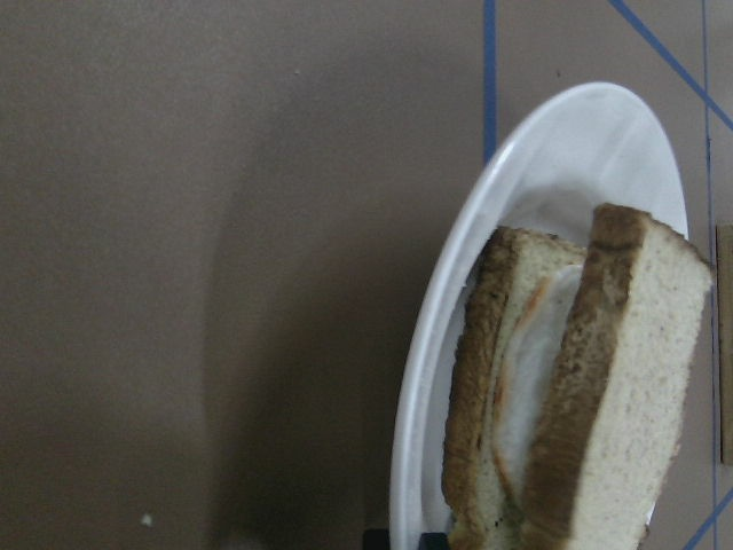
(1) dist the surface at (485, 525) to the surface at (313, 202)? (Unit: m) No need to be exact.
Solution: 0.10 m
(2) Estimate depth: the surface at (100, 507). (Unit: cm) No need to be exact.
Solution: 11 cm
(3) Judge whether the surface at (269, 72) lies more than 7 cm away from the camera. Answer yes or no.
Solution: yes
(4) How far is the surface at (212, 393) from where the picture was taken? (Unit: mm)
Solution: 134 mm
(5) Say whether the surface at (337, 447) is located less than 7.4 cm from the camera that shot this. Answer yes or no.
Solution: no
